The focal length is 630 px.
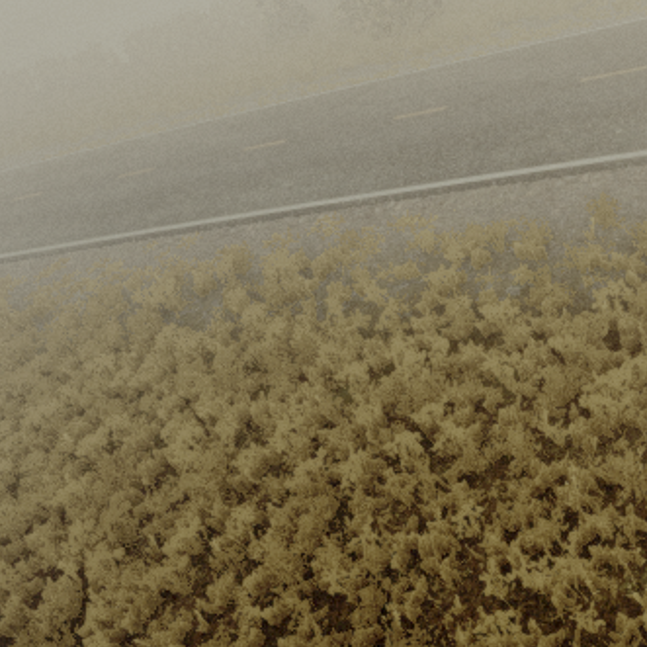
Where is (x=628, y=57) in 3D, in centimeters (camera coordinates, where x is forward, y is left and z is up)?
(1364, -740, 646)

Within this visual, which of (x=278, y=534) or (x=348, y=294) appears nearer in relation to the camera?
(x=278, y=534)

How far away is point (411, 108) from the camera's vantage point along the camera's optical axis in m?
16.4

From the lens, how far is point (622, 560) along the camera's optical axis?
6.55 meters

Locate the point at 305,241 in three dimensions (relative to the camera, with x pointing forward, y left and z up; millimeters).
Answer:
(13850, 340, 1872)

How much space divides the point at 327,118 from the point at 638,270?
11.7 m

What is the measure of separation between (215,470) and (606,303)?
20.0ft

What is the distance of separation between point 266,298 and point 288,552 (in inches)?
219

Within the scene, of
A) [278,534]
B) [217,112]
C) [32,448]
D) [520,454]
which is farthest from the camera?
[217,112]

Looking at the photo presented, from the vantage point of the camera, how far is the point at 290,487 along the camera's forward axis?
9.32 m

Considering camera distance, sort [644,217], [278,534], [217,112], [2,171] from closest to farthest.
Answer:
[278,534]
[644,217]
[217,112]
[2,171]

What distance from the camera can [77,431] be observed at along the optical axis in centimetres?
1202

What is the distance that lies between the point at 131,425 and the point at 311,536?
14.6ft

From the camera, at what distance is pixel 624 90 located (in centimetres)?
1258

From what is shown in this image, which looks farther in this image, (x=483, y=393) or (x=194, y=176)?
(x=194, y=176)

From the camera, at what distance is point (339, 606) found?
774 cm

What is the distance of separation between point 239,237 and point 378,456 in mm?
7866

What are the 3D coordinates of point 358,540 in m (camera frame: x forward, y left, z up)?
(7.76, -0.47, -2.48)

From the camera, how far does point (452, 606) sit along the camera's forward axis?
6.99 m

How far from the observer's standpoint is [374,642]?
7.25 m

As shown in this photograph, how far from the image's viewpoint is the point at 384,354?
399 inches
